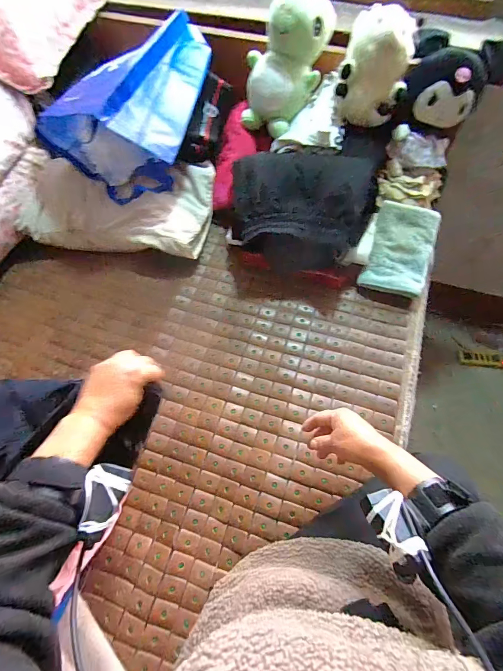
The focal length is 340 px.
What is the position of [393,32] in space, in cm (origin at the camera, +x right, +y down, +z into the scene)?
(25.2, -53.8, 59.2)

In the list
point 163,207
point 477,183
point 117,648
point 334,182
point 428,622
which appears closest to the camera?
point 428,622

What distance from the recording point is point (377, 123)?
68.3cm

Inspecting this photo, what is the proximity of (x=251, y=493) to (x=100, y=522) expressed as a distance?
0.961ft

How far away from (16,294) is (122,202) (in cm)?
33.4

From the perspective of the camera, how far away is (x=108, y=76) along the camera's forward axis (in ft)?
2.092

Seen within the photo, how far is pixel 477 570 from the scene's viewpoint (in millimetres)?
285

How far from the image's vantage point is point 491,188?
3.739 feet

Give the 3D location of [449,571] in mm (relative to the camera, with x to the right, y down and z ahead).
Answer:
(172, 205, 297)

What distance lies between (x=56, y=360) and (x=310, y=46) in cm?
81.7

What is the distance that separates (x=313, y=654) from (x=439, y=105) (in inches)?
33.42

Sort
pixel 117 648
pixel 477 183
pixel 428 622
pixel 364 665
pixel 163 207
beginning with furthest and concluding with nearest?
pixel 477 183 → pixel 163 207 → pixel 117 648 → pixel 428 622 → pixel 364 665

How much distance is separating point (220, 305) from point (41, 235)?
448 millimetres

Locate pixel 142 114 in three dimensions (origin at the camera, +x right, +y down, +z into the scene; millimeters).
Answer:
(-209, -423, 639)

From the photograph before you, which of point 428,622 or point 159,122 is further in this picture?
point 159,122

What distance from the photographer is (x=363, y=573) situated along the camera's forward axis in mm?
394

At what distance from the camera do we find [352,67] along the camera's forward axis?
641 mm

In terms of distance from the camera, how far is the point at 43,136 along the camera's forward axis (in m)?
0.742

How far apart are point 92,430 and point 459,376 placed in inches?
55.63

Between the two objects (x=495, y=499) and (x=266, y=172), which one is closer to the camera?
(x=266, y=172)

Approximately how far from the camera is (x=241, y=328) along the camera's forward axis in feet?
2.319

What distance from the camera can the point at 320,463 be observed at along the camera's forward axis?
576 mm
